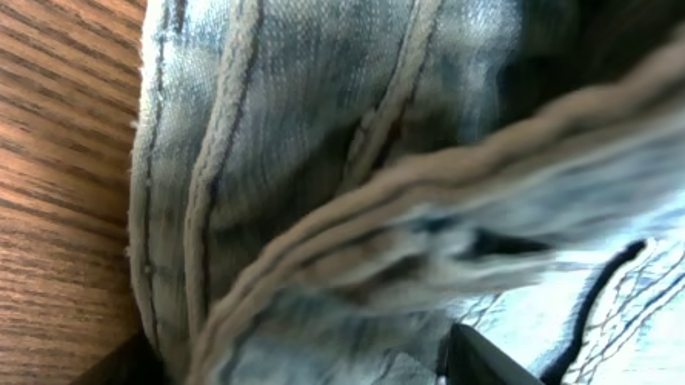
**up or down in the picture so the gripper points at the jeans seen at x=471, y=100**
up

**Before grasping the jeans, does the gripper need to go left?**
nope

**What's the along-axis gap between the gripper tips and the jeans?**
1.6 cm

